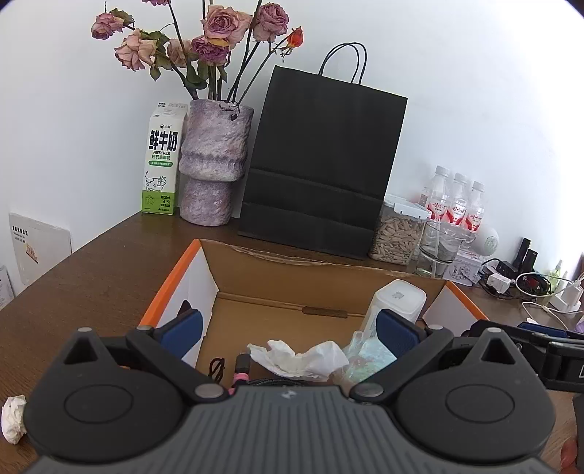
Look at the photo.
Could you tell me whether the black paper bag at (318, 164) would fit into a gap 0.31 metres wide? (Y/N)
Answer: Y.
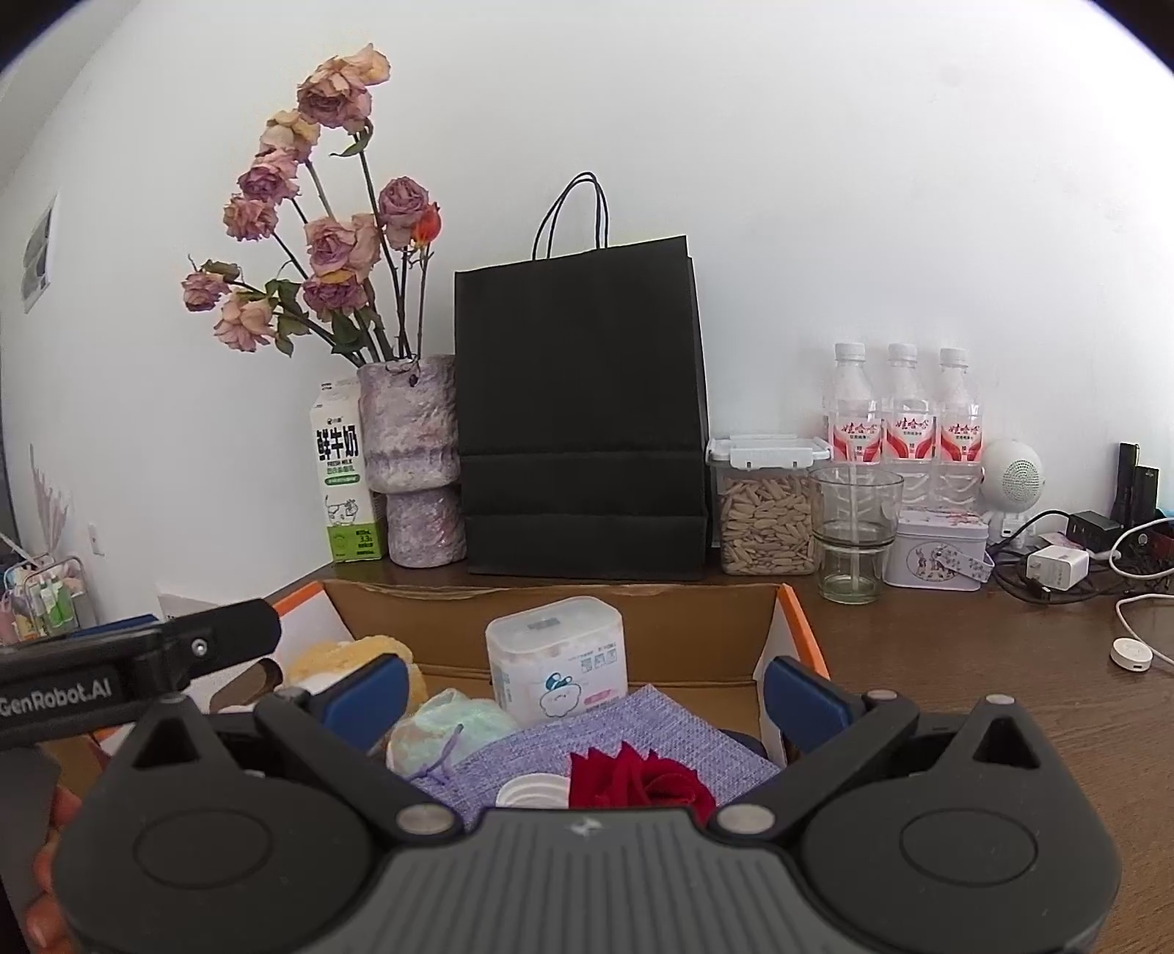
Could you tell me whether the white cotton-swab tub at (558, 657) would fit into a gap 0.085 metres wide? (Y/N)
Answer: Y.
